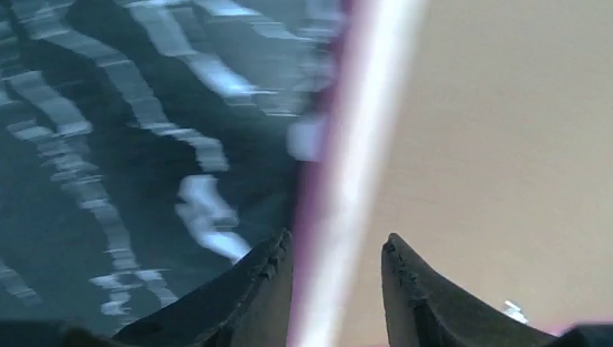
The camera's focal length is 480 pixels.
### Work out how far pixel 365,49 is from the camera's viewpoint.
It's about 0.165 m away.

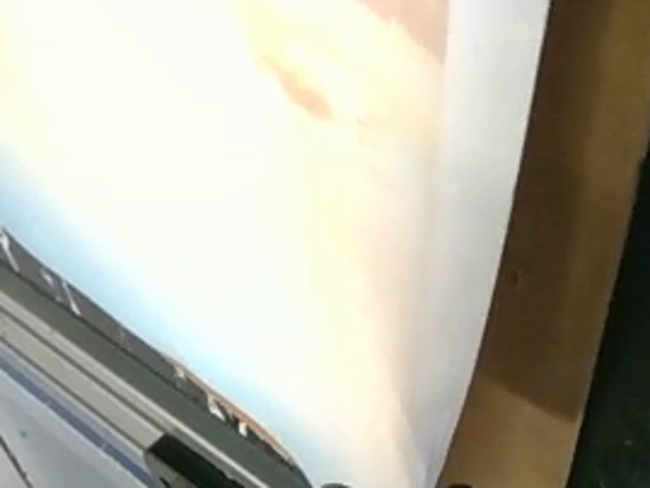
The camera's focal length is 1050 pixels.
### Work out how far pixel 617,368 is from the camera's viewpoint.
It's about 0.146 m away.

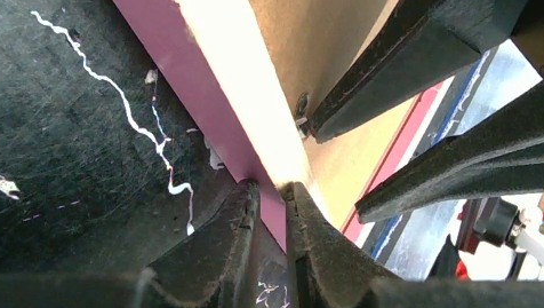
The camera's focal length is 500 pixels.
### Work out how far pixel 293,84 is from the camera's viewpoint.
It's about 0.152 m away.

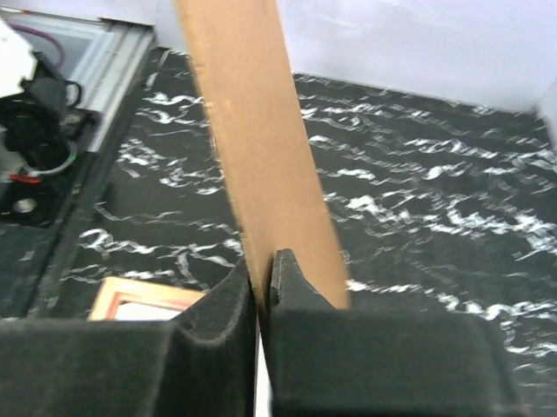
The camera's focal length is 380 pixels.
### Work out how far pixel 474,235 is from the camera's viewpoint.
It's about 0.530 m away.

